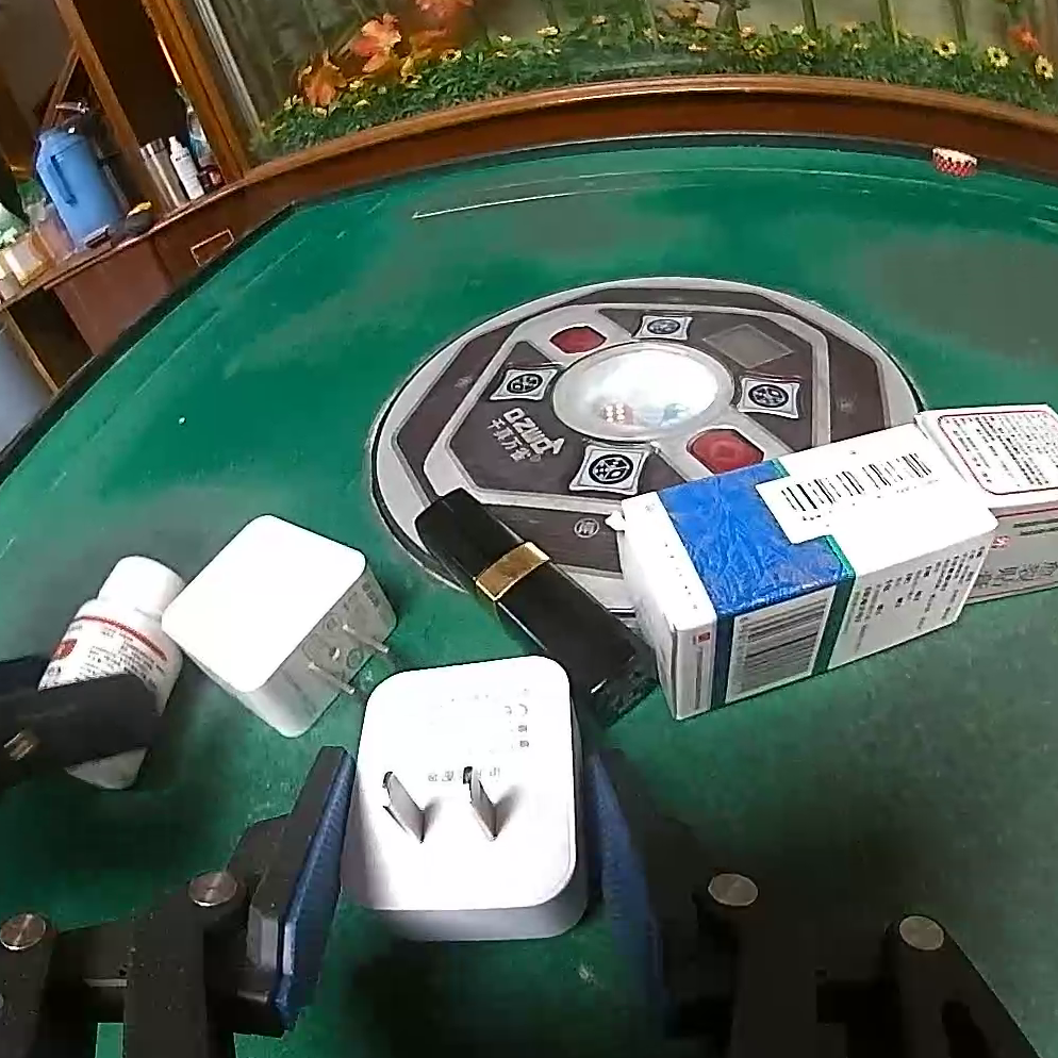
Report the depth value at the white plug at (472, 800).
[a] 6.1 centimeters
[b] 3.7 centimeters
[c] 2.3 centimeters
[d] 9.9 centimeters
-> d
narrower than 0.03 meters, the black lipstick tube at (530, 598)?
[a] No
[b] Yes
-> b
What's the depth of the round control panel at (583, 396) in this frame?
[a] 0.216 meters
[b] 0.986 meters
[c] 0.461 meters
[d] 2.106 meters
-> a
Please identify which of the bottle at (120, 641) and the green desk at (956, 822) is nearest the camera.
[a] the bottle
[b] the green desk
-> b
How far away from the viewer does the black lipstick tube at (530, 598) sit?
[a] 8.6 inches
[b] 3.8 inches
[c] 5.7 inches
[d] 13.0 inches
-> c
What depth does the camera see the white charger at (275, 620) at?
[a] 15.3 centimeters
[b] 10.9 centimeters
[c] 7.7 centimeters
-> a
